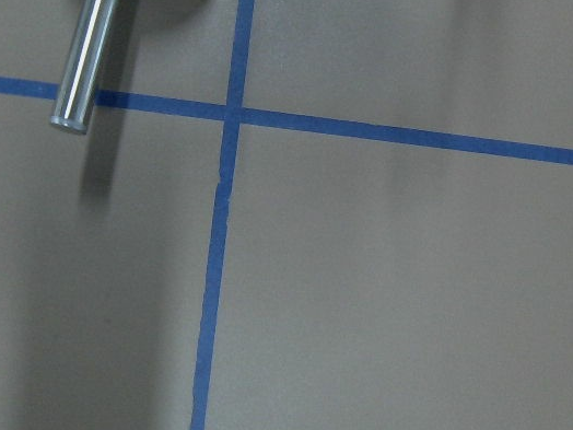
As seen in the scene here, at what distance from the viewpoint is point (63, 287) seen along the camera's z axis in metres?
0.315

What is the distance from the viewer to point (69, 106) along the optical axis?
0.843 ft

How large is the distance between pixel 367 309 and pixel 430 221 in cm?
6.9

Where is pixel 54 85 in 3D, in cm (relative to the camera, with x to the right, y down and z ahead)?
(-14.3, -7.9, 31.2)

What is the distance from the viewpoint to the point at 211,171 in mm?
318

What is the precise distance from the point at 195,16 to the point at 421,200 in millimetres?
184

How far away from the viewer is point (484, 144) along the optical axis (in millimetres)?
327

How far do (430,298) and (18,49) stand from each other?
301 millimetres

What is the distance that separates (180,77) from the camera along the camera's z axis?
31.6cm

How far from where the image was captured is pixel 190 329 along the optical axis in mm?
319

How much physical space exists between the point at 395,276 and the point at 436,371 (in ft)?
0.224

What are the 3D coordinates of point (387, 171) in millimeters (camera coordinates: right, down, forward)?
(65, -28, 324)

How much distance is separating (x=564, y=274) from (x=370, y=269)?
0.130 metres

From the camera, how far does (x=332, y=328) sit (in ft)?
1.063

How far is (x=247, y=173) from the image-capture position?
31.9 centimetres

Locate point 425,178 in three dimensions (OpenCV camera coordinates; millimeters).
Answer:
(90, -23, 325)

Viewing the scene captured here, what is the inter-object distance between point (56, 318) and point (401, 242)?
0.731 ft

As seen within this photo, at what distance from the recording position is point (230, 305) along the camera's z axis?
0.320 meters
